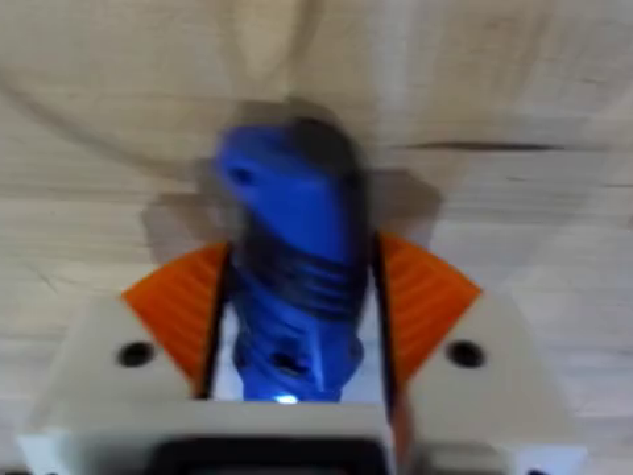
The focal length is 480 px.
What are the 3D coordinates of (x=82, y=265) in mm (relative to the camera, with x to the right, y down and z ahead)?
(-102, 12, 204)

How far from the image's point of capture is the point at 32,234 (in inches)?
7.51

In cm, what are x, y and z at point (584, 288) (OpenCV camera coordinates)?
(12.3, 2.3, 23.2)

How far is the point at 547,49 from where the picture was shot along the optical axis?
6.16 inches

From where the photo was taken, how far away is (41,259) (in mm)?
200

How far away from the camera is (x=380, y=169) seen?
182 mm

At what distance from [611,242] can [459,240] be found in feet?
0.214

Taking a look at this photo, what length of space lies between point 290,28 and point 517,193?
108 mm

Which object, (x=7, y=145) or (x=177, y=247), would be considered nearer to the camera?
(x=7, y=145)

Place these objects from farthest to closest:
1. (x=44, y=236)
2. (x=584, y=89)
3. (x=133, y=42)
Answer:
(x=44, y=236) > (x=584, y=89) > (x=133, y=42)

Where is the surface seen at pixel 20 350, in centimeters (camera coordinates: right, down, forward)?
(-15.1, 5.8, 23.8)

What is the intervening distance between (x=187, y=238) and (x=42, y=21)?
92 mm

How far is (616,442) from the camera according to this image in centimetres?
33.4

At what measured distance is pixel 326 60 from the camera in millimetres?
153

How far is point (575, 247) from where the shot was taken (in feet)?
0.704

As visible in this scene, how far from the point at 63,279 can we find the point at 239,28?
0.447 feet

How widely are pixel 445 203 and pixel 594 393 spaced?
181 millimetres

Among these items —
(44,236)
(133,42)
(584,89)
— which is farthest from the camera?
(44,236)

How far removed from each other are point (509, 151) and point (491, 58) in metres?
0.037

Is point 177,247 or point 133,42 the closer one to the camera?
point 133,42

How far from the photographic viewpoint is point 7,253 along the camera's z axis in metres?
0.197

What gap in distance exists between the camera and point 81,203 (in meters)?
0.183

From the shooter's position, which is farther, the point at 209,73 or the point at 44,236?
the point at 44,236
